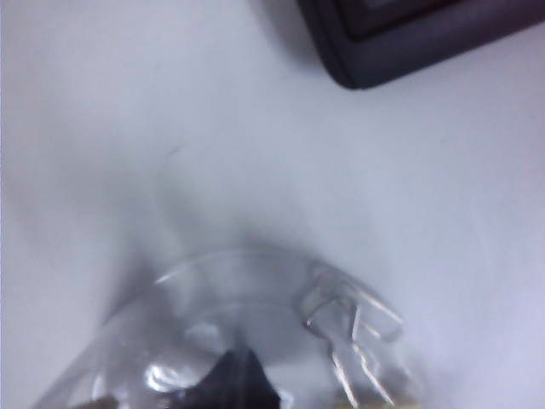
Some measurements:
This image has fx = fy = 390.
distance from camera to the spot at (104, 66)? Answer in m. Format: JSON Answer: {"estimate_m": 0.086}
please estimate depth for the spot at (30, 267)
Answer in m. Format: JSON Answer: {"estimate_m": 0.099}
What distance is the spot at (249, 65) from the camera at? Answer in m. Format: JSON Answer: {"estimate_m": 0.085}
